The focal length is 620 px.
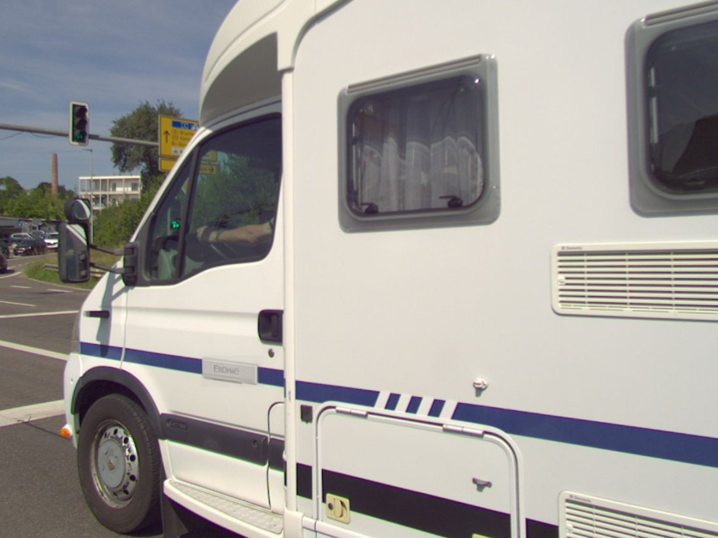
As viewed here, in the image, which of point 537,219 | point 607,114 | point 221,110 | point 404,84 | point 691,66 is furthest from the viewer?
point 221,110

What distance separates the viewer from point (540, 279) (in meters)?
1.73

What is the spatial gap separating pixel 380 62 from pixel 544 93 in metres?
0.51

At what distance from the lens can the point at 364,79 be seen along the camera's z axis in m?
1.99

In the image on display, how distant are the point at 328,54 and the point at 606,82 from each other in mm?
860

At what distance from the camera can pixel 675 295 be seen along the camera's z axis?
63.3 inches

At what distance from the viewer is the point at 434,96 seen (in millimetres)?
2077

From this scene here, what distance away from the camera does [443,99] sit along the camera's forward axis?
207cm

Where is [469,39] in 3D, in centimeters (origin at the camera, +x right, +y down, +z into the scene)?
(32, -66, 184)

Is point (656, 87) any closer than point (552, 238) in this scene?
Yes

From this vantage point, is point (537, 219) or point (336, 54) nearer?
point (537, 219)

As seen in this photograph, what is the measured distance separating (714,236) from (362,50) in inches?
43.1

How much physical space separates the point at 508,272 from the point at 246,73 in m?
1.48

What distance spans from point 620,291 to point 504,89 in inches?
24.3

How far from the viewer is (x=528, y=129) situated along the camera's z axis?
1.76 m

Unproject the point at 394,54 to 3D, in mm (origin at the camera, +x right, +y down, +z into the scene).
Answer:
(111, -656, 1941)

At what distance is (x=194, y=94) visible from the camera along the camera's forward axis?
280 centimetres

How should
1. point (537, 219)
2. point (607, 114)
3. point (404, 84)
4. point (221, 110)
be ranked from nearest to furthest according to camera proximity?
point (607, 114) < point (537, 219) < point (404, 84) < point (221, 110)

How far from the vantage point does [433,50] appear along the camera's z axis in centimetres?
187

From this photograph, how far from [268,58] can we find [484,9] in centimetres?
75

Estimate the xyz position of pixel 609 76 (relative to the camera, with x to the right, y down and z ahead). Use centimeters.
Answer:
(65, -49, 168)

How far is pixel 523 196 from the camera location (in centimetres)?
176
